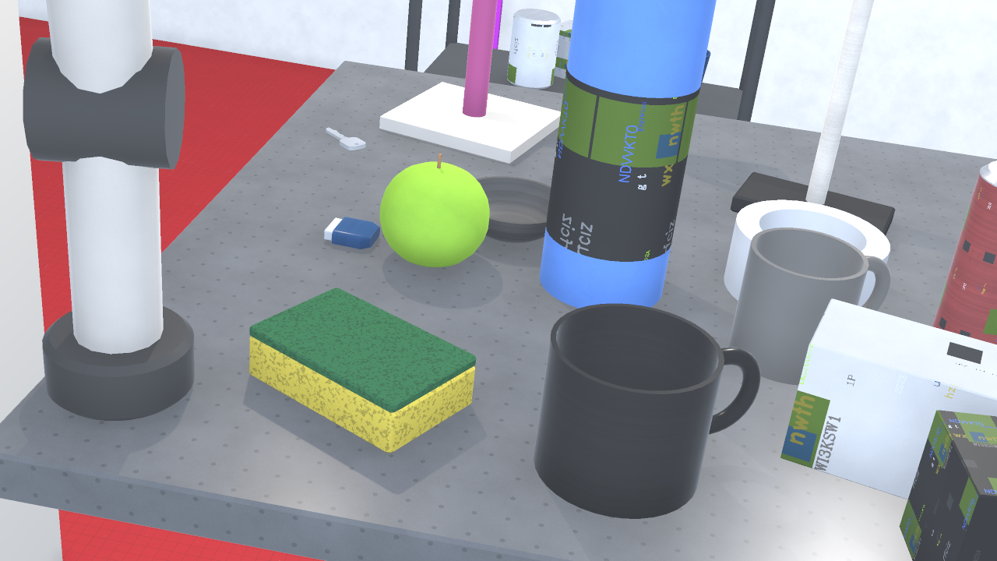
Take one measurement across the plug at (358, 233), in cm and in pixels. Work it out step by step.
True span ≈ 3.8 cm
Edges: (326, 227), (377, 237)
Apparent span = √((377 - 326)² + (237 - 227)²) = 52 px
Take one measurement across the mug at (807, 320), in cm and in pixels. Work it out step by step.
True span ≈ 10.4 cm
Edges: (793, 384), (827, 234)
Apparent span = √((827 - 793)² + (384 - 234)²) = 154 px
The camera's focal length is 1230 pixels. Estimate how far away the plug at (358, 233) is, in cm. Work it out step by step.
Depth = focal length × true span / apparent span = 1230 × 3.8 / 52 = 89.9 cm
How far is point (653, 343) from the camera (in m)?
0.693
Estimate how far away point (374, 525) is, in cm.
61.9
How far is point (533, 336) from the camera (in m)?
0.802
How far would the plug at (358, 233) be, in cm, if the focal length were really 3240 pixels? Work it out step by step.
Depth = focal length × true span / apparent span = 3240 × 3.8 / 52 = 236.8 cm
